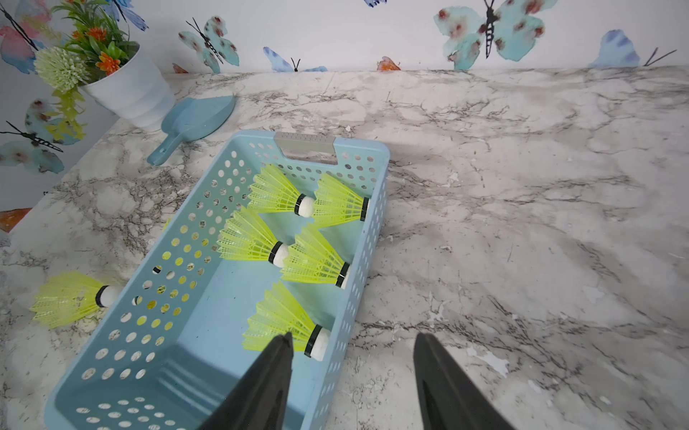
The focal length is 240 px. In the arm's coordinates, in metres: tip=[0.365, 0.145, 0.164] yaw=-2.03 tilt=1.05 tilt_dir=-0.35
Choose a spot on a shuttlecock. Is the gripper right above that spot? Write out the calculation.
Shuttlecock: at (73, 294)
Spot straight below the gripper: (380, 369)
Offset right in the image ≈ -0.367 m
Offset up in the image ≈ 0.072 m
Image right, in the arm's axes = (cos(yaw), sin(yaw)) = (cos(-2.03), sin(-2.03)) = (-0.443, -0.896)
Image up, in the arm's axes = (-sin(yaw), cos(yaw)) = (0.896, -0.443)
Move = offset right × image right + offset up × image up = -0.367 × (-0.443, -0.896) + 0.072 × (0.896, -0.443) = (0.227, 0.297) m
New position = tip + move = (0.365, 0.145) + (0.227, 0.297) = (0.592, 0.442) m
Length of the move = √(0.227² + 0.297²) = 0.374 m
Lined up (within 0.02 m)? 0.374 ≥ 0.02, so no
